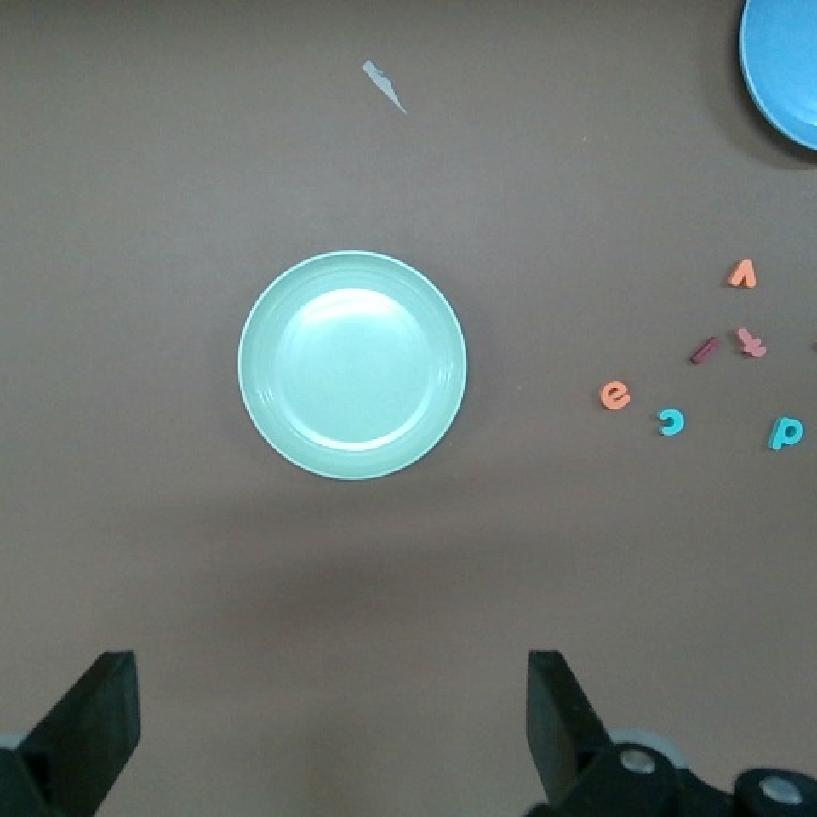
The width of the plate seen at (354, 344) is 20 cm.
